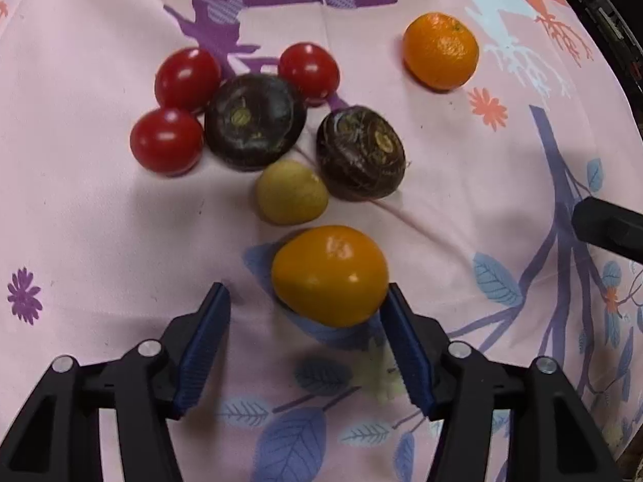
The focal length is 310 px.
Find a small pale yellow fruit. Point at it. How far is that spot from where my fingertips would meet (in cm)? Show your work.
Where the fingertips would meet: pixel (302, 290), depth ~ 13.1 cm
Small pale yellow fruit: pixel (291, 193), depth ~ 11.6 cm
Forward = object depth - fingertip depth = 11.6 - 13.1 = -1.5 cm
Right of the fingertips ~ -0.4 cm
Down from the fingertips ~ -4.0 cm
Distance = sqrt(forward**2 + right**2 + down**2) = sqrt((-1.5)**2 + (-0.4)**2 + (-4.0)**2) = 4.3 cm
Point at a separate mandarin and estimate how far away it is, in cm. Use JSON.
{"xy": [441, 52], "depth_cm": 14.2}
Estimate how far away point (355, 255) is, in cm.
10.4
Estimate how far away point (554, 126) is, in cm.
18.6
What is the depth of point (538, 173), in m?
0.170
